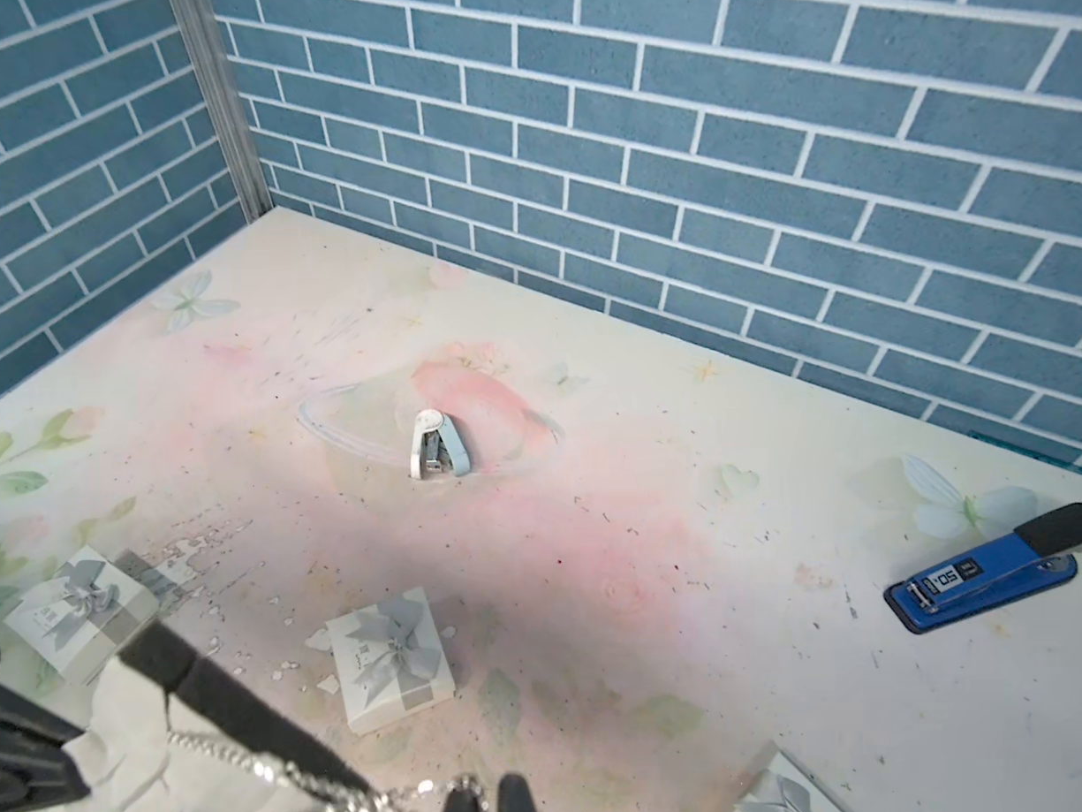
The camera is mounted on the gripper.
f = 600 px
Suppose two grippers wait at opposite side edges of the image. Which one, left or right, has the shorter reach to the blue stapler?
right

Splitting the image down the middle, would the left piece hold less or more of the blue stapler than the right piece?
less

